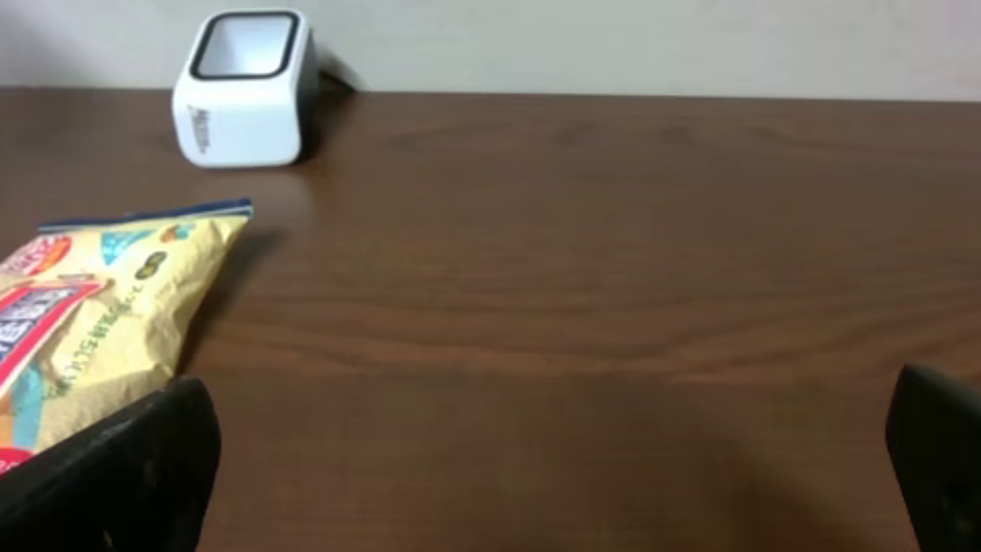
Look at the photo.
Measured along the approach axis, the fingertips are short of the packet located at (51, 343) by 0.16 m.
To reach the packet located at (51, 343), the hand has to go left.
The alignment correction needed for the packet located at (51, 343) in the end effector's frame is 0.22 m to the left and 0.11 m down.
